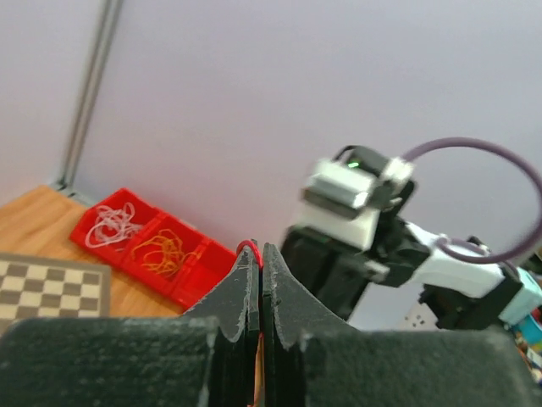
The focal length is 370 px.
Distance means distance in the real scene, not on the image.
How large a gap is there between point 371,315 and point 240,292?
973 millimetres

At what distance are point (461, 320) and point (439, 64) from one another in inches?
18.48

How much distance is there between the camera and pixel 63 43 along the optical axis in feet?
2.231

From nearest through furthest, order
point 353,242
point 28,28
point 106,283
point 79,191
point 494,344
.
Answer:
point 494,344, point 353,242, point 28,28, point 106,283, point 79,191

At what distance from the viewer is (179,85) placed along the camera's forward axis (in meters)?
0.799

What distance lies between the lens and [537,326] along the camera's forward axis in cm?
330.5

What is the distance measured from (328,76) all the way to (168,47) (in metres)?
0.342

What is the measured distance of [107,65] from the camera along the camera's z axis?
805 mm

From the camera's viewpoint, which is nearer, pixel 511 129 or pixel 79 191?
pixel 511 129

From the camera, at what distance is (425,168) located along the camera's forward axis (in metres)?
0.779

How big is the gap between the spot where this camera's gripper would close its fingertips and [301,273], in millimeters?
131

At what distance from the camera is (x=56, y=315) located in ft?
1.988

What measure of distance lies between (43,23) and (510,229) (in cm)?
99.5

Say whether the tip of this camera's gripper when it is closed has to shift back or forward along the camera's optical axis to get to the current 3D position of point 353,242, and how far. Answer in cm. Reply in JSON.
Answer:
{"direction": "forward", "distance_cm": 12.3}

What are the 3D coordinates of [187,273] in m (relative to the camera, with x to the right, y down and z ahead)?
(-0.176, 0.147, 0.767)

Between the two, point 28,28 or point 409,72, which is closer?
point 28,28

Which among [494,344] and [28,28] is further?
[28,28]

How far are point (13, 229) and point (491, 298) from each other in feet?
2.810

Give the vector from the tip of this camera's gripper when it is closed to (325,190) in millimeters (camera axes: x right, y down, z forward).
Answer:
(39, -27, 86)

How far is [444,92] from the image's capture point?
0.721 m

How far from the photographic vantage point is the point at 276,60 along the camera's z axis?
74.8 centimetres

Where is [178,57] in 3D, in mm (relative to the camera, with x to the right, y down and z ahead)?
(-198, -311, 775)

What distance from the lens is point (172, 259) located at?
33.55 inches

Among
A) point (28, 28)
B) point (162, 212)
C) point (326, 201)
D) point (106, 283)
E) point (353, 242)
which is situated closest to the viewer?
point (326, 201)

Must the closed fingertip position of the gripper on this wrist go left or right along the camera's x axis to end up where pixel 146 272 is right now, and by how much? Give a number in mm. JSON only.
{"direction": "left", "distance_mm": 255}

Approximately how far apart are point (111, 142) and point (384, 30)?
657 mm

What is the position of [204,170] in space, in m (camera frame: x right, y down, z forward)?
(-0.160, -0.080, 0.878)
